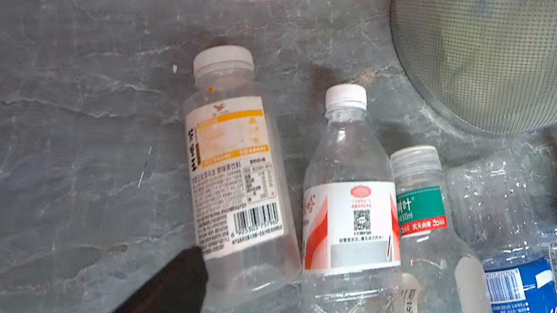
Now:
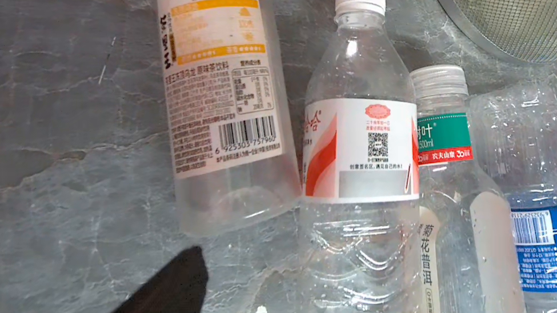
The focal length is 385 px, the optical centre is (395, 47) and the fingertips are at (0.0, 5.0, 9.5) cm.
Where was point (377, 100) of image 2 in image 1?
[360, 182]
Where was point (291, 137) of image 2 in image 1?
[292, 219]
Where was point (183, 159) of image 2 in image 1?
[206, 244]
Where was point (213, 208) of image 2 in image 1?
[230, 285]
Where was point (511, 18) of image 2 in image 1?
[477, 98]
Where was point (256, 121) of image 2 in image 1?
[263, 208]
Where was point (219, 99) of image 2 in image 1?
[233, 193]
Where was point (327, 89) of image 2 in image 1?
[319, 176]
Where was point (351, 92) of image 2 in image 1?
[338, 177]
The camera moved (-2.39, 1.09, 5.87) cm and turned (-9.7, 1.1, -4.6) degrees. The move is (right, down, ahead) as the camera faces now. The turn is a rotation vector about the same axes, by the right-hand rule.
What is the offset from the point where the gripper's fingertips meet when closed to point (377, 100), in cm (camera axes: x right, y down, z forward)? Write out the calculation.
In image 1: (360, 182)
Lens distortion: small
Corrected for the turn = (360, 182) rotated by (9.7, -1.1, 4.6) degrees = (346, 109)
Disparity in x = 346 − 377 = -31 px
Pixels from centre = 346 − 395 = -49 px
Depth = (focal length × move right − pixels from centre × move ahead) / disparity = (385 × (-2.39) − (-49) × 5.87) / (-31) = (-920.15 − (-287.63)) / (-31) = -632.52 / (-31) = 20.4 cm
Right of the camera = (x − centre x) × depth / focal length = (377 − 395) × 20.4 / 385 = -1.0 cm
Down from the camera = (y − centre y) × depth / focal length = (100 − 47) × 20.4 / 385 = 2.8 cm
Offset = (right, down, depth) − fingertips = (-1.0, 2.8, 20.4) − (0.0, 5.0, 9.5) = (-1.0, -2.2, 10.9) cm
If I closed now, would that point be between the fingertips? no
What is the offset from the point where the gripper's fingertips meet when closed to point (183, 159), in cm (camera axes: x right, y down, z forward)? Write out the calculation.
In image 1: (206, 244)
Lens distortion: small
Corrected for the turn = (206, 244) rotated by (9.7, -1.1, 4.6) degrees = (197, 154)
Disparity in x = 197 − 183 = 14 px
Pixels from centre = 197 − 395 = -198 px
Depth = (focal length × move right − pixels from centre × move ahead) / disparity = (385 × (-2.39) − (-198) × 5.87) / 14 = (-920.15 − (-1162.26)) / 14 = 242.11 / 14 = 17.3 cm
Right of the camera ≈ -9.5 cm
Down from the camera ≈ 4.8 cm
Offset = (right, down, depth) − fingertips = (-9.5, 4.8, 17.3) − (0.0, 5.0, 9.5) = (-9.5, -0.2, 7.8) cm
If I closed now, would that point be between the fingertips? no
